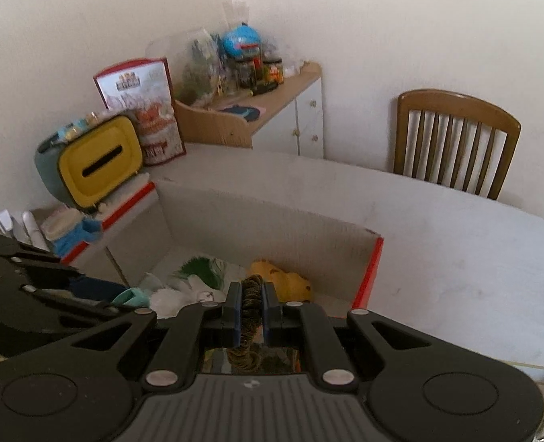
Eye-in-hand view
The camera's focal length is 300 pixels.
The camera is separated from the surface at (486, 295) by 11.6 inches.
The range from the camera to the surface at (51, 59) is 17.6 inches.
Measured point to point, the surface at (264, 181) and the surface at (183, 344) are 18.0 inches apart.
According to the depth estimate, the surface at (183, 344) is 2.7 inches from the camera.
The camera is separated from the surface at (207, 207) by 13.2 inches.
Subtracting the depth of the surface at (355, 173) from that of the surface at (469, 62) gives 9.4 inches.
